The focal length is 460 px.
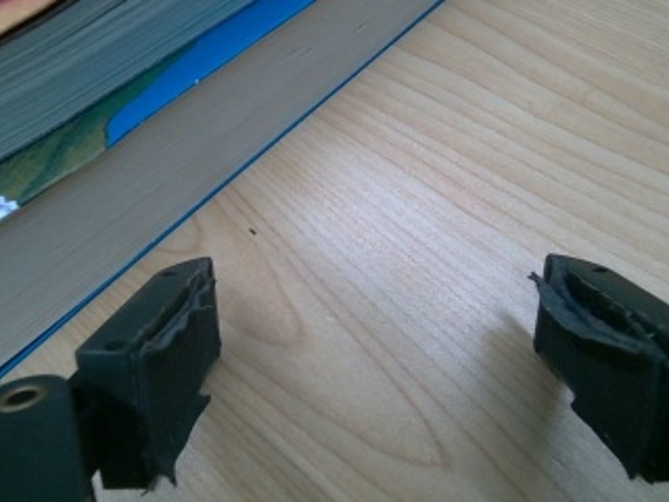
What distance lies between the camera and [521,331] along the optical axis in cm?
10.5

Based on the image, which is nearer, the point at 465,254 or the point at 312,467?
the point at 312,467

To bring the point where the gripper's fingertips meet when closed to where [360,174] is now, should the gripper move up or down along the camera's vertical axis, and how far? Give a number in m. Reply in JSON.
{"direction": "up", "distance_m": 0.028}

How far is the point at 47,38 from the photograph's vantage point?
8.2cm

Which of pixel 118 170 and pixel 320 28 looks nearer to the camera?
pixel 118 170

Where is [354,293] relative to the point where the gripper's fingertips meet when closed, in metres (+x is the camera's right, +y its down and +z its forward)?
(-0.005, 0.004, -0.002)

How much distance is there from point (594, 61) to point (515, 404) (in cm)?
12.3

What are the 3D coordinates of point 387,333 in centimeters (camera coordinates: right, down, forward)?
(1.2, 1.9, 10.6)

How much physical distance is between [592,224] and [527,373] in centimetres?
4.7

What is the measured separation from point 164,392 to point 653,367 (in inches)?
2.65

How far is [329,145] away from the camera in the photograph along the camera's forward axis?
0.440 feet

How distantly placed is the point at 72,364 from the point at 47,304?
0.048 feet

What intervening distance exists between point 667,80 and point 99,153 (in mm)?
171

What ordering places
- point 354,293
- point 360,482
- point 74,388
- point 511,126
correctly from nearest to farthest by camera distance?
point 74,388, point 360,482, point 354,293, point 511,126

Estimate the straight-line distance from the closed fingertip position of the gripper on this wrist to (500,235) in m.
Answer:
0.036

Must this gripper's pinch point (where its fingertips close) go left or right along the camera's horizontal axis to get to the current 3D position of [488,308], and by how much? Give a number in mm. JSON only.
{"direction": "right", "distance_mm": 27}

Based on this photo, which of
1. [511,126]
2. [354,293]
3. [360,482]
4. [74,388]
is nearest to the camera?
[74,388]

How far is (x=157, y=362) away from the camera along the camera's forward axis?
6.5cm

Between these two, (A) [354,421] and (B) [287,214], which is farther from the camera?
(B) [287,214]

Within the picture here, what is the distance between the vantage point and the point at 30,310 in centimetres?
9.9

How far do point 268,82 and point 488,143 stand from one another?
0.216ft

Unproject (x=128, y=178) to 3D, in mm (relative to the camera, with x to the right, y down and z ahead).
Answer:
(-45, -16, 99)

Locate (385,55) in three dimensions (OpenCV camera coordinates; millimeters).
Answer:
(17, -67, 154)

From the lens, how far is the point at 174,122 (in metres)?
0.100

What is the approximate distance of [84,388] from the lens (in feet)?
0.202

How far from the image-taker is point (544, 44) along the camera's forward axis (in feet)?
0.514

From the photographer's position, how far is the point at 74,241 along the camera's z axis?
9.7 cm
